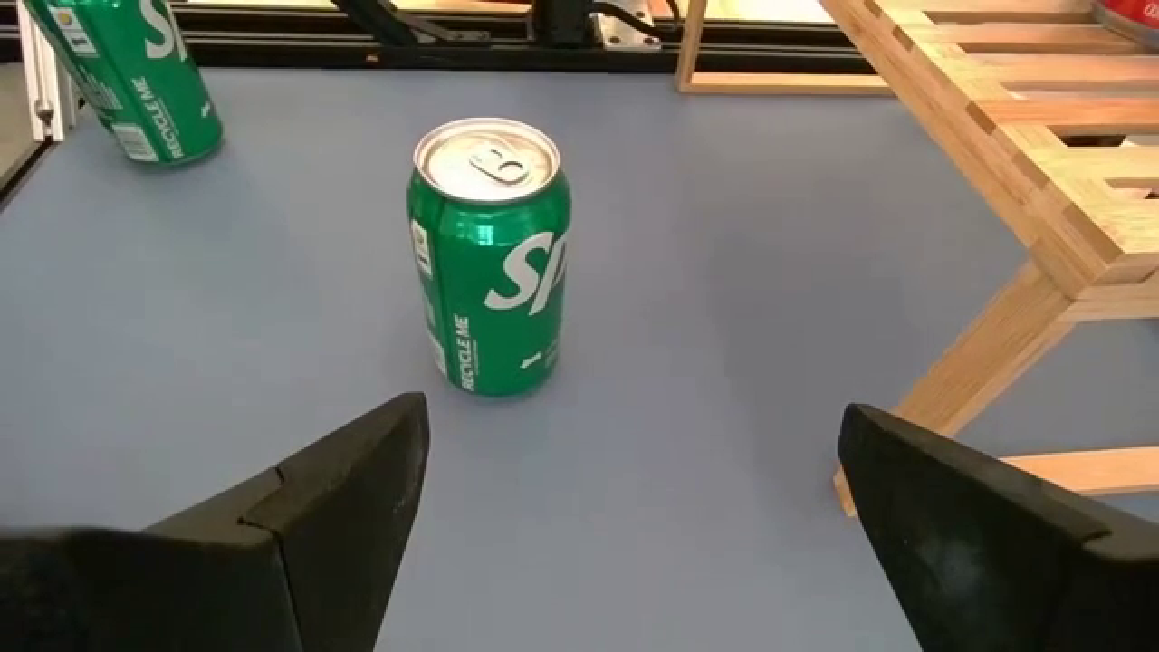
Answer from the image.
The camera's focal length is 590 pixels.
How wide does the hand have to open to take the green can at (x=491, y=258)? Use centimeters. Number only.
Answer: 6.0
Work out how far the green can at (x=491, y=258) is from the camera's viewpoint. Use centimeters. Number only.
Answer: 22.0
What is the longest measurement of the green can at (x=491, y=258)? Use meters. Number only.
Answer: 0.127
